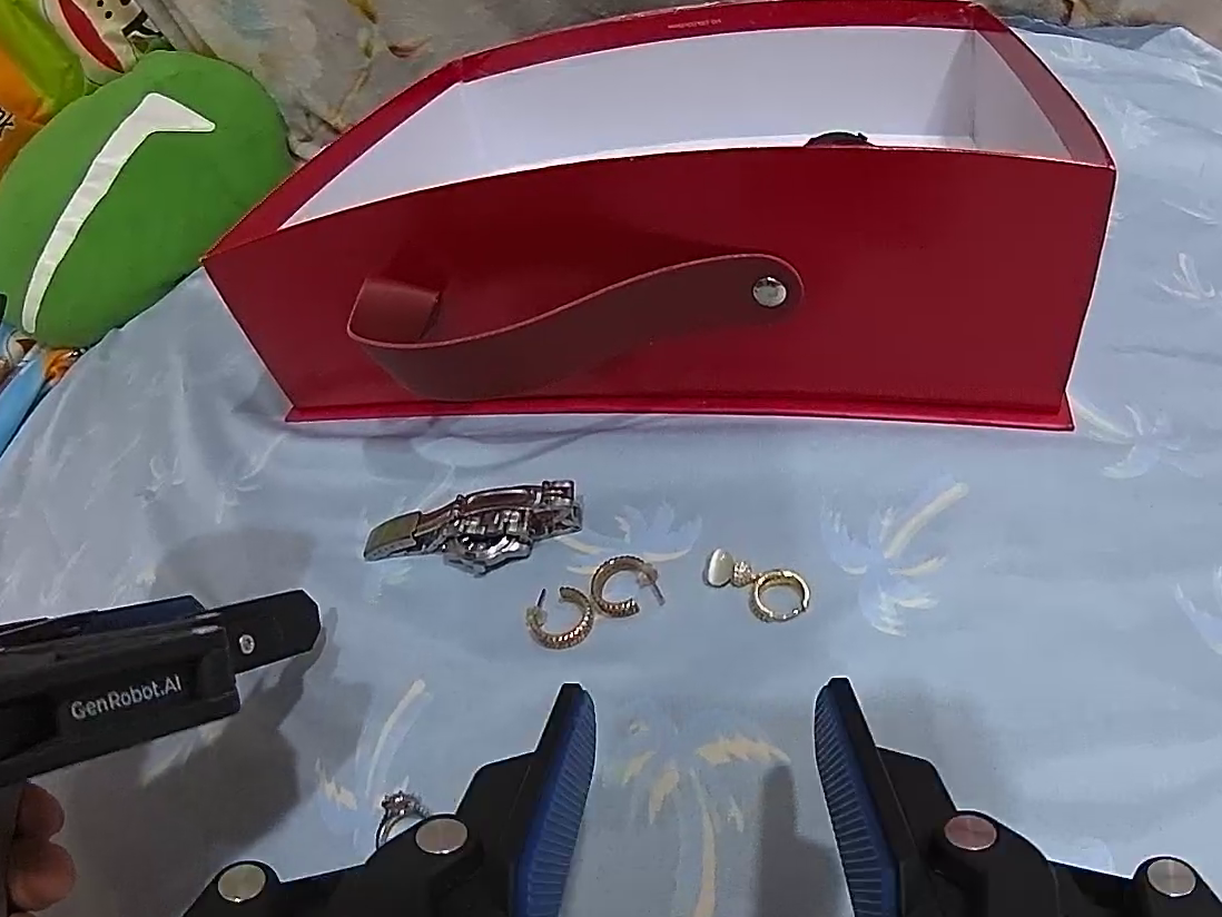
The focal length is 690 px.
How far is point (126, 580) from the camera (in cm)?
23.3
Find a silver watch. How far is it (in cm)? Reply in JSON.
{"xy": [480, 528], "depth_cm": 20.3}
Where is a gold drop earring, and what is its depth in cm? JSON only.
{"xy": [760, 585], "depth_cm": 18.5}
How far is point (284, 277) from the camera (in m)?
0.213
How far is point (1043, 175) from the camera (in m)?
0.143
